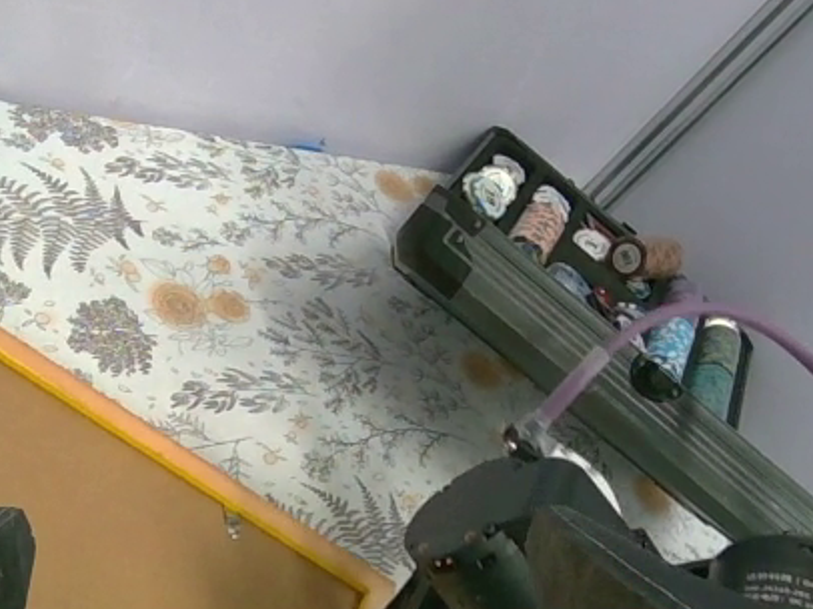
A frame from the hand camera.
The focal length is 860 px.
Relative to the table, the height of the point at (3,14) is 67 millimetres.
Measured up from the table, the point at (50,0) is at 85 millimetres.
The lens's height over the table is 438 millimetres.
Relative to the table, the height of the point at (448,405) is 0 millimetres.
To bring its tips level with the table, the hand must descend 318 millimetres.
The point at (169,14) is 95 millimetres above the table.
